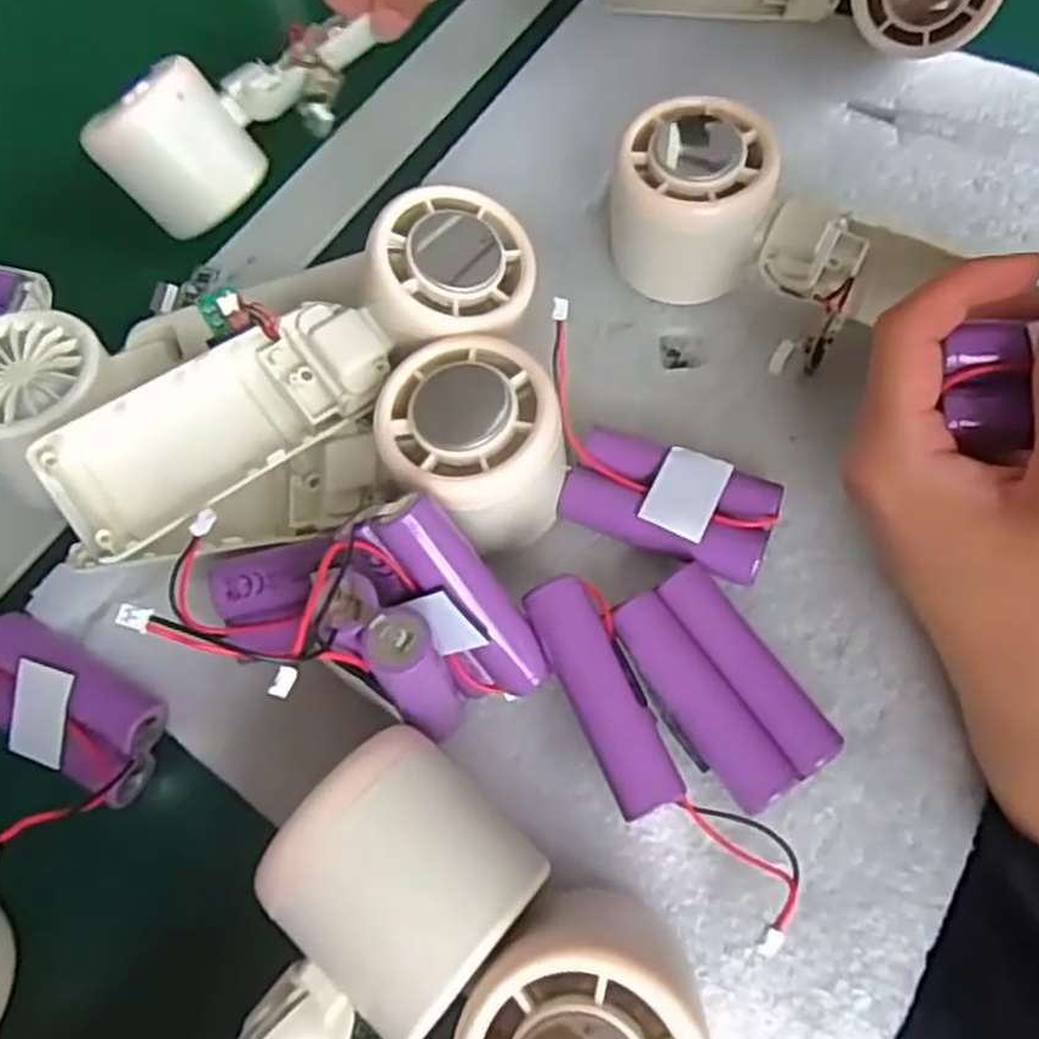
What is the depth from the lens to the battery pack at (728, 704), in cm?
25.4
